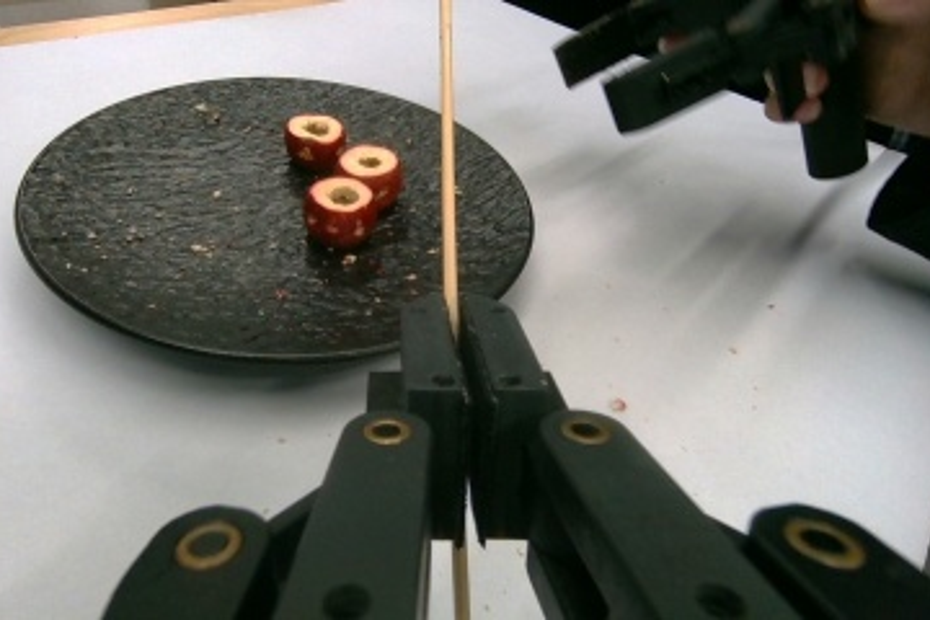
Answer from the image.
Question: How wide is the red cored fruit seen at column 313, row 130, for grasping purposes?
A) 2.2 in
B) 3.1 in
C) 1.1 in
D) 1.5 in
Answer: C

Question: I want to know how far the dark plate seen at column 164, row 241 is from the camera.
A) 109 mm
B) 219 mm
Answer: B

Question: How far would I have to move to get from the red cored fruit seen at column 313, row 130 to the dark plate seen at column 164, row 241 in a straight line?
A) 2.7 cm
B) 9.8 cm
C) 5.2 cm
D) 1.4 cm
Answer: B

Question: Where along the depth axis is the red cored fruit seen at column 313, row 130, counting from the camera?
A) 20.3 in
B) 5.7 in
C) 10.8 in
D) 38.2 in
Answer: C

